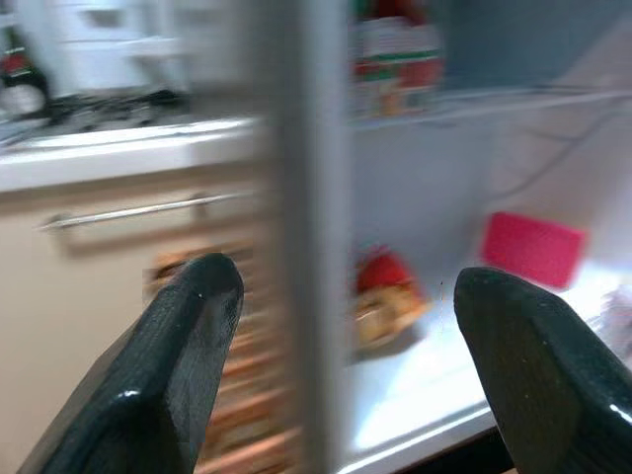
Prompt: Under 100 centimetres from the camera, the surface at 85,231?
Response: yes

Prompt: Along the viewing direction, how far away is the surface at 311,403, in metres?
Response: Around 0.22 metres.

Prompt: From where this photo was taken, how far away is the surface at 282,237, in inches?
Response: It's 8 inches away.

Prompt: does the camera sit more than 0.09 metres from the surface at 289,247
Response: yes

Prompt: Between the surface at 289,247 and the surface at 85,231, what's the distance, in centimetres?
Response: Around 45 centimetres.

